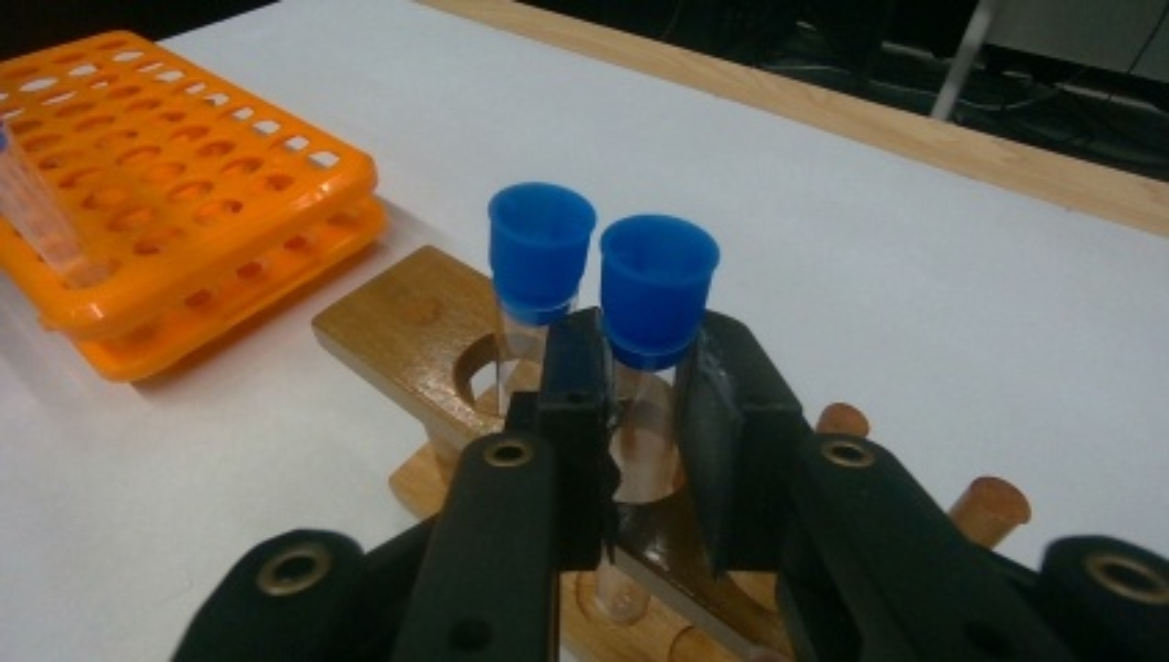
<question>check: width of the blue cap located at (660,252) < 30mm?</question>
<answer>Yep.</answer>
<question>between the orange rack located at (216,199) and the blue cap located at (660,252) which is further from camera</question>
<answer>The orange rack.</answer>
